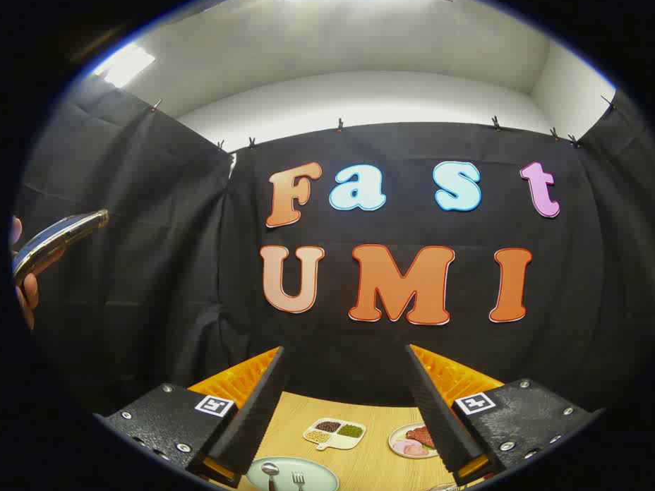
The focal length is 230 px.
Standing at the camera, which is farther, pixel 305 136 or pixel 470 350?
pixel 305 136

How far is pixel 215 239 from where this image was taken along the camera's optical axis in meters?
1.07

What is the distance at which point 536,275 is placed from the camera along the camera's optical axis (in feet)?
1.90

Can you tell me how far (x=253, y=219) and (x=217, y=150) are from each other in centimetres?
53.1

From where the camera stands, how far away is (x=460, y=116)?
838 millimetres

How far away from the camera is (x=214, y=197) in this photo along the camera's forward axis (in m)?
1.09

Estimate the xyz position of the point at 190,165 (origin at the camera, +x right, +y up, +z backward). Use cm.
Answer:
(-69.6, 46.2, -94.9)

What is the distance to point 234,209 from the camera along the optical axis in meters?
1.13

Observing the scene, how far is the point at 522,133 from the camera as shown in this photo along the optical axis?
634mm

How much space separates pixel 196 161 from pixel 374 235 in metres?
0.98

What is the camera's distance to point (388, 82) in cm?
105.9

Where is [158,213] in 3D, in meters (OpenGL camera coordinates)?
(-0.744, 0.167, -0.807)

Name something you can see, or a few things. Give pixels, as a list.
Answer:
- pale plate [320, 477]
- food plate [410, 441]
- phone [58, 239]
- spoon [270, 472]
- divided tray [334, 433]
- wooden table [376, 465]

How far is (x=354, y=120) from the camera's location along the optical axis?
106.5 cm

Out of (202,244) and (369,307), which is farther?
(202,244)

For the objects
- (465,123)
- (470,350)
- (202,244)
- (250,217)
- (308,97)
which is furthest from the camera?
(308,97)

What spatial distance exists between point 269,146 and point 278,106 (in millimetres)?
506

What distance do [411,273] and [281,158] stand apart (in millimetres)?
911
